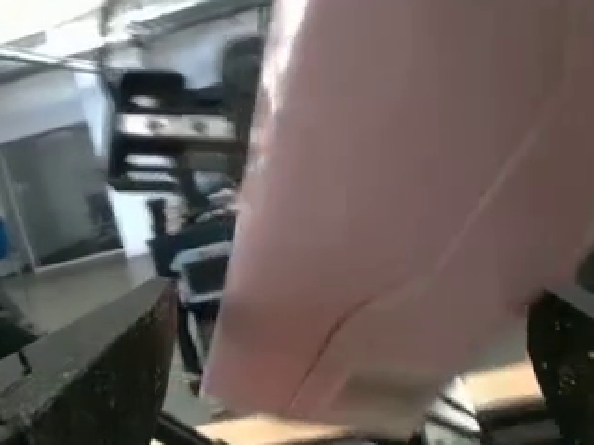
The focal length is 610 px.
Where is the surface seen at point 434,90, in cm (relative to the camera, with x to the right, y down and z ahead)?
(1.7, -1.6, 7.3)

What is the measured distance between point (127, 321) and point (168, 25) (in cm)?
452.6

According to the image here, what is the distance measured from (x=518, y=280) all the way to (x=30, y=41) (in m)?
4.412

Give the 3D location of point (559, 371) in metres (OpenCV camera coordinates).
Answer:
(0.041, 0.023, 0.095)

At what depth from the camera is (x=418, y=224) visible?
0.090m

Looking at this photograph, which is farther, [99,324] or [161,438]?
[161,438]

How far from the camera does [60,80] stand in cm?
434.5

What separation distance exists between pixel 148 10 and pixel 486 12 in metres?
4.468

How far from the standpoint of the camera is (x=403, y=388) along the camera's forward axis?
0.410 feet

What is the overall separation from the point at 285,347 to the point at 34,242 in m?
4.639

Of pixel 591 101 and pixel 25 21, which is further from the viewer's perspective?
pixel 25 21

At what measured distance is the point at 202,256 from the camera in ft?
8.804

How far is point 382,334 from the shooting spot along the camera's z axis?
111mm

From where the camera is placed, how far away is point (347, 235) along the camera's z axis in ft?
0.305

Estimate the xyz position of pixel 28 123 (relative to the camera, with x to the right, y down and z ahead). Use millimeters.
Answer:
(-1934, -713, 4251)

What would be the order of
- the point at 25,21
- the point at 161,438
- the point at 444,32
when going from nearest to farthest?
the point at 444,32, the point at 161,438, the point at 25,21

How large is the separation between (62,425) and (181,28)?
4.587m

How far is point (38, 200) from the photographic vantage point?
433.5cm

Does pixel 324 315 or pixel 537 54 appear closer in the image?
pixel 537 54

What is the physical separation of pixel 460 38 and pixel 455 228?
3.2 centimetres

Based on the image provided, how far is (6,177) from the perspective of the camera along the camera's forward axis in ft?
13.736

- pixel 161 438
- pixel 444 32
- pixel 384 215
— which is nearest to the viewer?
pixel 444 32

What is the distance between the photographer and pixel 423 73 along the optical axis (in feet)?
0.233
